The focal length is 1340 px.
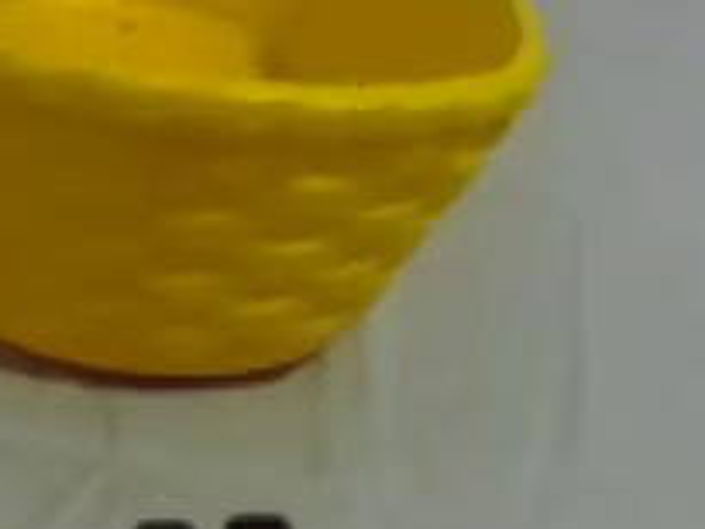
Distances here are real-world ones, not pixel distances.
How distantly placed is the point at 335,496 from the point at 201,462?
40 mm

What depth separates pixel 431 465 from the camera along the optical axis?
40.1 cm

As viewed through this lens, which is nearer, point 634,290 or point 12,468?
point 12,468

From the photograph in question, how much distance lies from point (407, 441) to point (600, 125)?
239 mm

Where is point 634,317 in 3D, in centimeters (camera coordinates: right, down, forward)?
(10.5, 1.9, 48.8)

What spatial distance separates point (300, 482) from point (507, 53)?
0.136 metres

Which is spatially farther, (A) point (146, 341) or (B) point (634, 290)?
(B) point (634, 290)

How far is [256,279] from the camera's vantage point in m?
0.359

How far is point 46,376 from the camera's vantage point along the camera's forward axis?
38.5 cm

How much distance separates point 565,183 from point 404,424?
6.82 inches

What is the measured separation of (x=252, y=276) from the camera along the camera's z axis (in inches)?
14.13

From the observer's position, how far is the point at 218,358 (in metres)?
0.384

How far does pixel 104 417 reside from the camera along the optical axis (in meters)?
0.378

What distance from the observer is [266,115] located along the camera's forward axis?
0.310 meters

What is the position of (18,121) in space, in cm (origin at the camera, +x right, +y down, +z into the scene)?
(-7.9, -3.4, 30.9)

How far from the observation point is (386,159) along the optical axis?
1.111 ft

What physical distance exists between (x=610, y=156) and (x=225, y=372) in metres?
0.243

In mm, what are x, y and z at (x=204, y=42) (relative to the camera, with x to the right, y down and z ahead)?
(-58, -89, 526)

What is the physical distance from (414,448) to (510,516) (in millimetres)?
37

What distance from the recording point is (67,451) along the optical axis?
1.194ft
